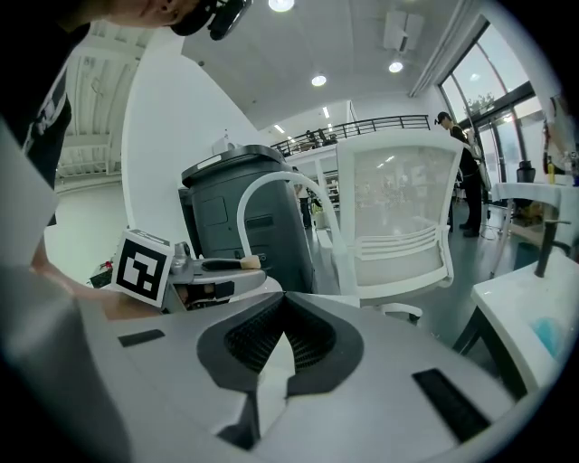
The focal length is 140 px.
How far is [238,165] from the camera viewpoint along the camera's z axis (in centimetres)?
53.4

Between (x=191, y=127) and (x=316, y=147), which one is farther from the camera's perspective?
(x=316, y=147)

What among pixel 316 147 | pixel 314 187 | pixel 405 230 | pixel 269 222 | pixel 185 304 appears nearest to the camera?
pixel 185 304

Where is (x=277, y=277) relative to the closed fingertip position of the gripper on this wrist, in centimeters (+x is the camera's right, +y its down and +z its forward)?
(-4.5, 18.5, 50.9)

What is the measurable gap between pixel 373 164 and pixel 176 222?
0.800 m

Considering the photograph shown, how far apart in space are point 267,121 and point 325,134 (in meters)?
2.417

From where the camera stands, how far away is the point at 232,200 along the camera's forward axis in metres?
0.568

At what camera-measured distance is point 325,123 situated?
4729mm

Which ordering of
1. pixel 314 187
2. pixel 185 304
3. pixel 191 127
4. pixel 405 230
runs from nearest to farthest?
pixel 185 304, pixel 314 187, pixel 405 230, pixel 191 127

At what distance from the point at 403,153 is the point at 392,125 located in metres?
5.902

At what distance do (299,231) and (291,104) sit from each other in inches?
225.40

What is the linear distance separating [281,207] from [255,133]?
322.8cm

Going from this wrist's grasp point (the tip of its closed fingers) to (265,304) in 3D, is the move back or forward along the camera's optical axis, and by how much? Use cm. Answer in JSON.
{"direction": "back", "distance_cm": 2.3}

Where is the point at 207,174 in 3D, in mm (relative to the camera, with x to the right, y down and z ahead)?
(-376, -240, 559)

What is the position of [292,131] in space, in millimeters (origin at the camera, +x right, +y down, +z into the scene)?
(181, -4080, 5169)

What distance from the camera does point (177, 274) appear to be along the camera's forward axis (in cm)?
12.8

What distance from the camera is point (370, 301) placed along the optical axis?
0.380 m

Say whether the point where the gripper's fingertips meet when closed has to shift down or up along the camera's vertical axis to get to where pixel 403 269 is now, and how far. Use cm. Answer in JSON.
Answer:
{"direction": "down", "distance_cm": 9.4}

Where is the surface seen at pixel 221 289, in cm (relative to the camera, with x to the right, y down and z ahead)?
(-8.2, 7.7, 14.7)

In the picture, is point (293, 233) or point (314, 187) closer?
point (314, 187)

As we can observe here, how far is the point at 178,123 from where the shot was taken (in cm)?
114.2

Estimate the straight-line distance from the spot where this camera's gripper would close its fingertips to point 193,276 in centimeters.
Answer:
10.9

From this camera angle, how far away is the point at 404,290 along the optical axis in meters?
0.340

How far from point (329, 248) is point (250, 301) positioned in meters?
0.417

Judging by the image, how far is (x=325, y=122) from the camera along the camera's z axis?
4698mm

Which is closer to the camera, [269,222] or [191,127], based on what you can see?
[269,222]

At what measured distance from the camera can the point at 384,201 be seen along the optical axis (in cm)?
34.4
